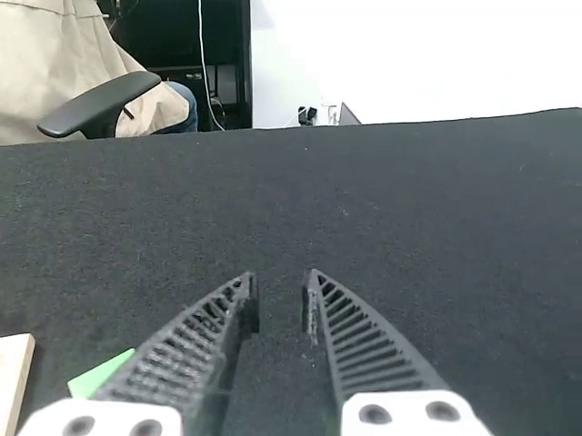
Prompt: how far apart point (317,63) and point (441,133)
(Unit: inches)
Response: 31.9

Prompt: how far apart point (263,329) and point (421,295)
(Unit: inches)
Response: 4.1

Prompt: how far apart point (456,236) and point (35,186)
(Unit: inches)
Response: 13.5

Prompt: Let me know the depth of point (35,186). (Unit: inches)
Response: 13.8

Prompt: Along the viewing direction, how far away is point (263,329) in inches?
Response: 9.6

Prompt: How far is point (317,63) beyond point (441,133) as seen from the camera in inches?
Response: 28.9

